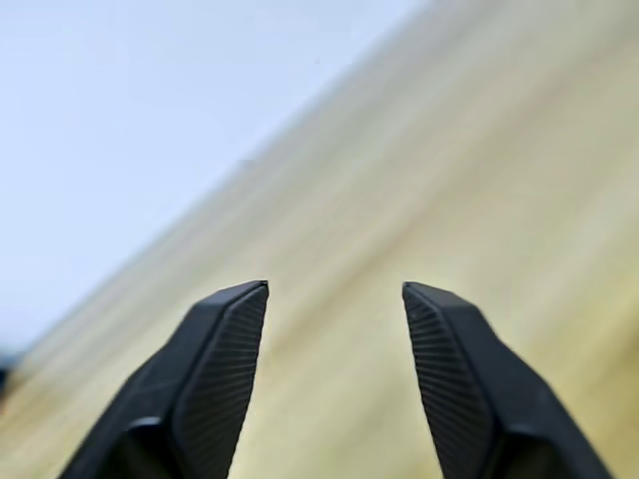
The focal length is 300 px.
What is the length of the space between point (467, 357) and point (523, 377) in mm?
10

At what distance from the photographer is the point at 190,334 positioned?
6.5cm

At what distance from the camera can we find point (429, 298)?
77mm

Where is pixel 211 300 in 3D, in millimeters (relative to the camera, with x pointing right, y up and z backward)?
(-29, -11, -76)

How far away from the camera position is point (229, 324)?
0.228 ft

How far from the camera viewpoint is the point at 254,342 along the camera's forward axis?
3.40 inches

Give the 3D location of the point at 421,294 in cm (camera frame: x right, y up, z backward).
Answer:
(2.6, -1.0, -8.2)

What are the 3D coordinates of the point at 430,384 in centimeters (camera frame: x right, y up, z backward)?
(2.6, -3.1, -7.5)

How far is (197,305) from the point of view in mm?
73

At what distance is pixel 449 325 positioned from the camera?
6.6 centimetres

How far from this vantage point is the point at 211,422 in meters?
0.062

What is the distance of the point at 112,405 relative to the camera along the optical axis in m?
0.054

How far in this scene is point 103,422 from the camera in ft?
0.170
